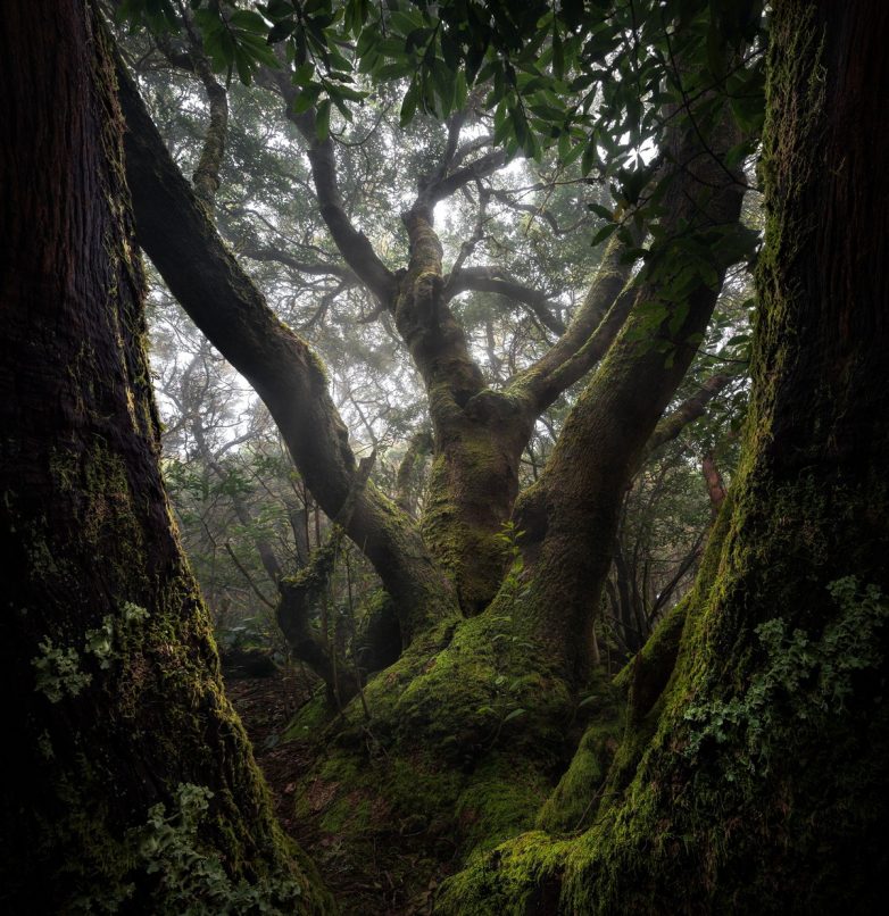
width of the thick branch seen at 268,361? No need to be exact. 0.5 m
